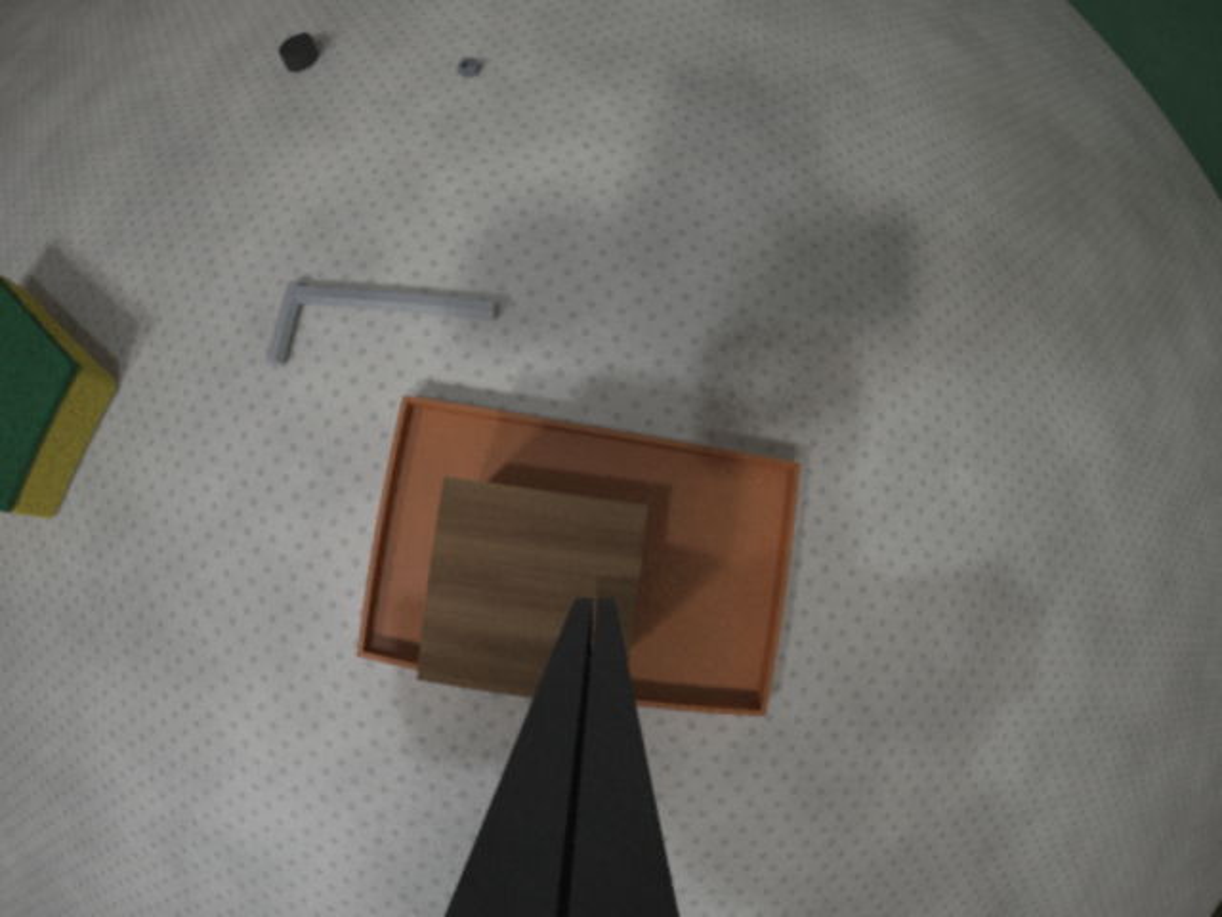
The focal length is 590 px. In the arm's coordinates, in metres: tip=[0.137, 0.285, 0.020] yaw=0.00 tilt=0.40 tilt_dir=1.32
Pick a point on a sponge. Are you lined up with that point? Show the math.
Sponge: at (42, 404)
Where the gripper would land: (590, 601)
Gap right in the image: about -0.216 m
Gap up in the image: about 0.060 m
Image right, in the arm's axes = (cos(yaw), sin(yaw)) = (cos(0.00), sin(0.00)) = (1.000, 0.000)
Image up, in the arm's axes = (-sin(yaw), cos(yaw)) = (0.000, 1.000)
Move = gap right * image right + gap up * image up = -0.216 * (1.000, 0.000) + 0.060 * (0.000, 1.000) = (-0.216, 0.060) m
New position = tip + move = (0.137, 0.285) + (-0.216, 0.060) = (-0.079, 0.345) m
Distance to move = sqrt((-0.216)^2 + 0.060^2) = 0.224 m
Lined up (within 0.02 m)? 0.224 >= 0.02, so no
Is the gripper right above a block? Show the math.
Block: at (520, 579)
Where the gripper would land: (590, 601)
Gap right in the image: about -0.018 m
Gap up in the image: about 0.005 m
Image right, in the arm's axes = (cos(yaw), sin(yaw)) = (cos(0.00), sin(0.00)) = (1.000, 0.000)
Image up, in the arm's axes = (-sin(yaw), cos(yaw)) = (0.000, 1.000)
Move = gap right * image right + gap up * image up = -0.018 * (1.000, 0.000) + 0.005 * (0.000, 1.000) = (-0.018, 0.005) m
New position = tip + move = (0.137, 0.285) + (-0.018, 0.005) = (0.119, 0.290) m
Distance to move = sqrt((-0.018)^2 + 0.005^2) = 0.019 m
Lined up (within 0.02 m)? 0.019 < 0.02, so yes
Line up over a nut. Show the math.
Nut: at (468, 63)
Where the gripper would land: (590, 601)
Gap right in the image: about -0.055 m
Gap up in the image: about 0.232 m
Image right, in the arm's axes = (cos(yaw), sin(yaw)) = (cos(0.00), sin(0.00)) = (1.000, 0.000)
Image up, in the arm's axes = (-sin(yaw), cos(yaw)) = (0.000, 1.000)
Move = gap right * image right + gap up * image up = -0.055 * (1.000, 0.000) + 0.232 * (0.000, 1.000) = (-0.055, 0.232) m
New position = tip + move = (0.137, 0.285) + (-0.055, 0.232) = (0.082, 0.517) m
Distance to move = sqrt((-0.055)^2 + 0.232^2) = 0.238 m
Lined up to begin with (within 0.02 m)? 0.238 >= 0.02, so no
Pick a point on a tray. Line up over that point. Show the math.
Tray: at (686, 556)
Where the gripper would land: (590, 601)
Gap right in the image: about 0.036 m
Gap up in the image: about 0.010 m
Image right, in the arm's axes = (cos(yaw), sin(yaw)) = (cos(0.00), sin(0.00)) = (1.000, 0.000)
Image up, in the arm's axes = (-sin(yaw), cos(yaw)) = (0.000, 1.000)
Move = gap right * image right + gap up * image up = 0.036 * (1.000, 0.000) + 0.010 * (0.000, 1.000) = (0.036, 0.010) m
New position = tip + move = (0.137, 0.285) + (0.036, 0.010) = (0.173, 0.295) m
Distance to move = sqrt(0.036^2 + 0.010^2) = 0.037 m
Lined up to begin with (within 0.02 m)? 0.037 >= 0.02, so no
